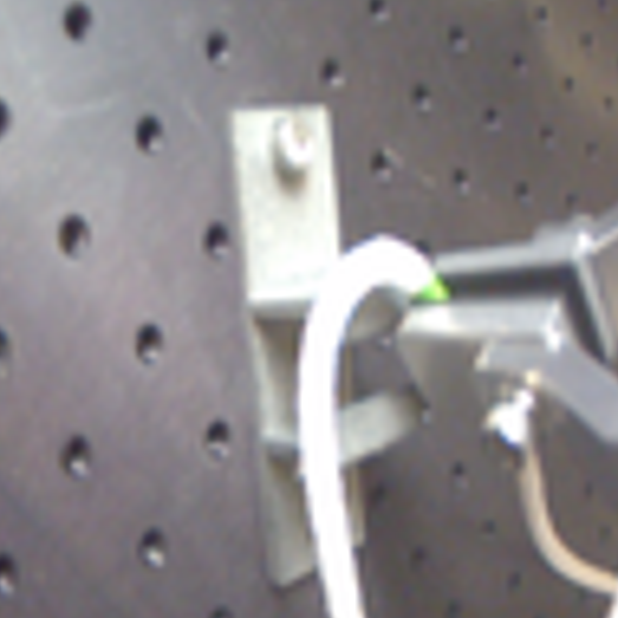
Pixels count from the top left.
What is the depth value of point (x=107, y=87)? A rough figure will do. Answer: Looking through the camera, point (x=107, y=87) is about 0.14 m away.
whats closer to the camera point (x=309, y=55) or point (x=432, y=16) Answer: Of point (x=309, y=55) and point (x=432, y=16), the one in front from the camera's view is point (x=309, y=55).
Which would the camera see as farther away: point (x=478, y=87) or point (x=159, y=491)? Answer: Checking point (x=478, y=87) against point (x=159, y=491), the farther from the camera turns out to be point (x=478, y=87).
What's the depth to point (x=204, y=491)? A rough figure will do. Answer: Looking through the camera, point (x=204, y=491) is about 0.16 m away.
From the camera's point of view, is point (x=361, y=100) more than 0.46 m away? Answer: No
